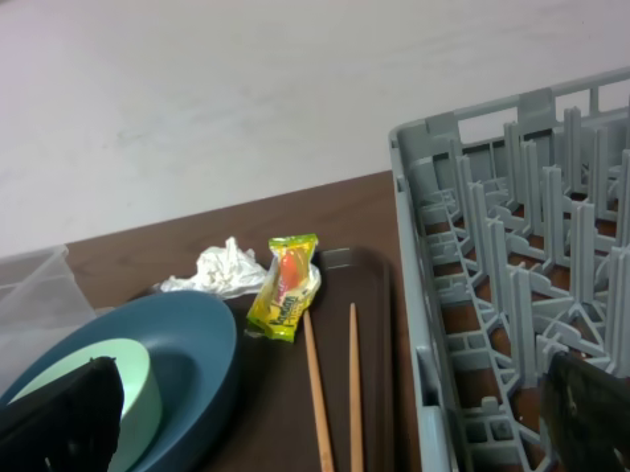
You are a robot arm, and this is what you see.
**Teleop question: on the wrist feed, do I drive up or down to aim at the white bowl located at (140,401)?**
down

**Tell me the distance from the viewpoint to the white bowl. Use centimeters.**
28.9

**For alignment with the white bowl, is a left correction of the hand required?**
yes

